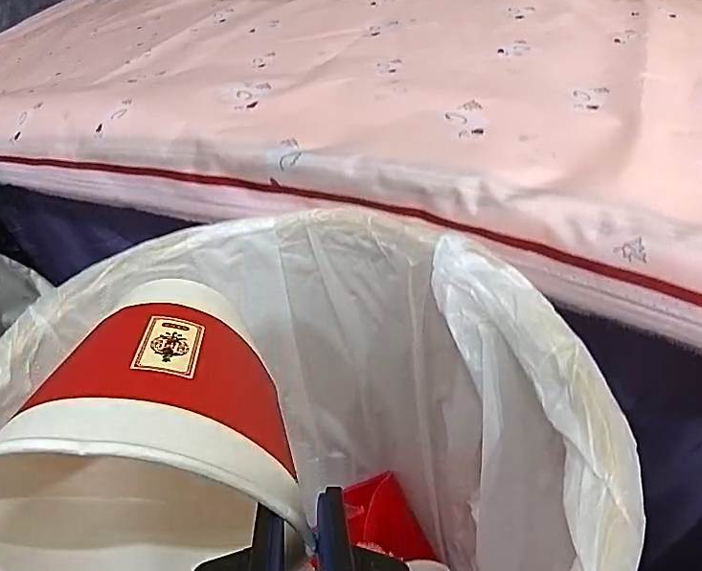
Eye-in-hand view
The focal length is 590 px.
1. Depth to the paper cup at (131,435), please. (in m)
The camera is separated from the paper cup at (131,435) by 0.099 m.
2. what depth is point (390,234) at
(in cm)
The camera sees point (390,234) at a depth of 23.7 cm.
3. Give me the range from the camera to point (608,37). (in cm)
The camera is separated from point (608,37) by 34.5 cm.
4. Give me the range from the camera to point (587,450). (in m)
Relative to the camera, point (587,450) sits at a depth of 0.148 m.
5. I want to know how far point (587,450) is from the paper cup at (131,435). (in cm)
The vector from point (587,450) to the paper cup at (131,435) has a length of 11.6 cm.
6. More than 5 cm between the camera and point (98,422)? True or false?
True
